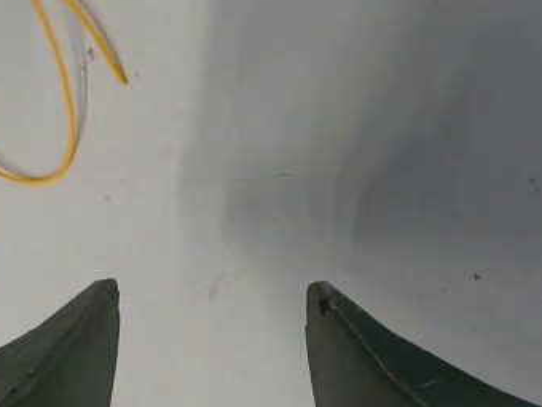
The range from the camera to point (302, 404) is 7.2 inches.
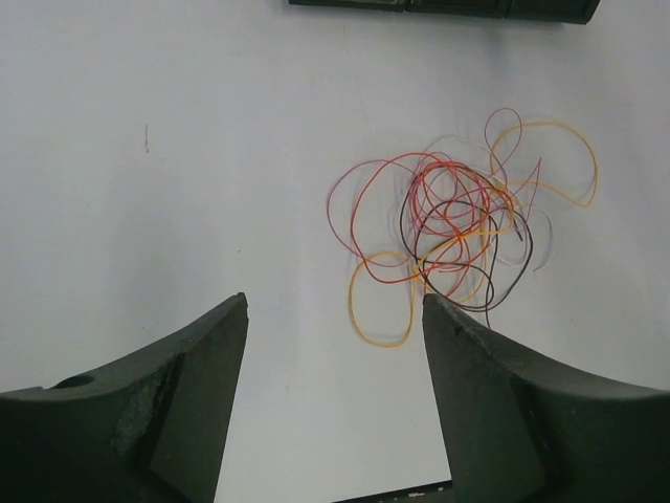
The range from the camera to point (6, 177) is 12.4 inches.
